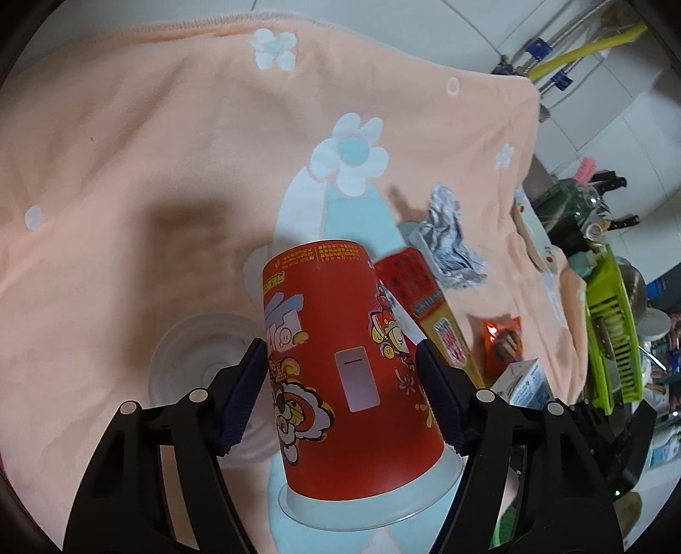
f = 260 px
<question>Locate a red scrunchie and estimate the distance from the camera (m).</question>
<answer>red scrunchie not visible</answer>
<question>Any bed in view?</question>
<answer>no</answer>
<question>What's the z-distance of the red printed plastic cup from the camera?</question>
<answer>0.090 metres</answer>
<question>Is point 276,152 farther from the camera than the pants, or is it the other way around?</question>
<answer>not in this picture</answer>
